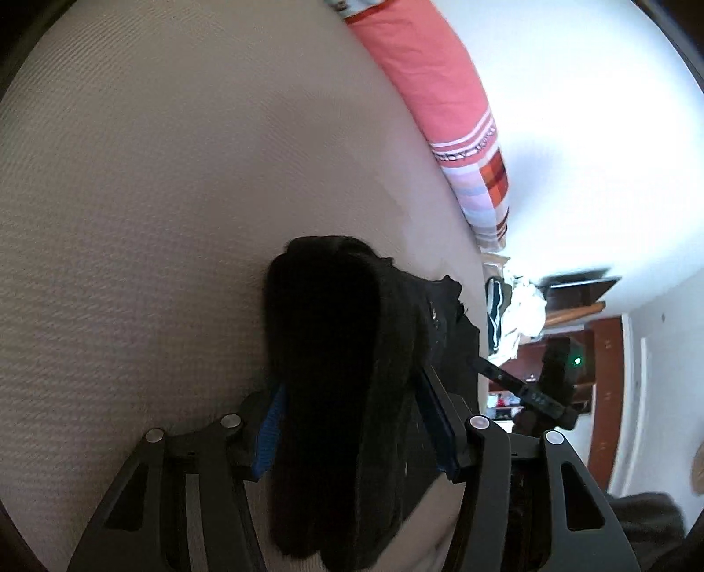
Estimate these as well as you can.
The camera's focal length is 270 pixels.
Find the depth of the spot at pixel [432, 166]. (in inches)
19.1 in
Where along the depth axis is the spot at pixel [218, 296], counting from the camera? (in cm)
12.0 cm
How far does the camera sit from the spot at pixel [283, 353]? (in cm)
13.4 cm
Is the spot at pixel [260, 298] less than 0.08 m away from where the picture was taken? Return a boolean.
False
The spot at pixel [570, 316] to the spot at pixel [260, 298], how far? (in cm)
358.2 cm
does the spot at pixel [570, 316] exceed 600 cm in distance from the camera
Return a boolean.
False
